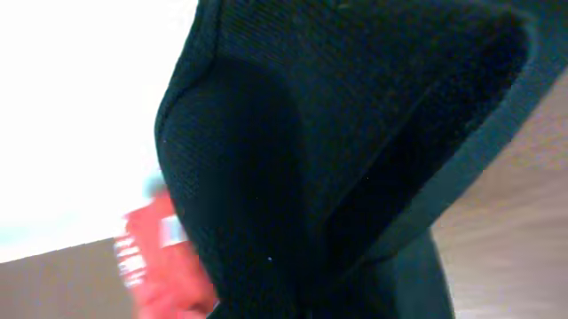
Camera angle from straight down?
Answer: 38 degrees
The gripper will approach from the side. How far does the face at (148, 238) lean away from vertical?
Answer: 87 degrees
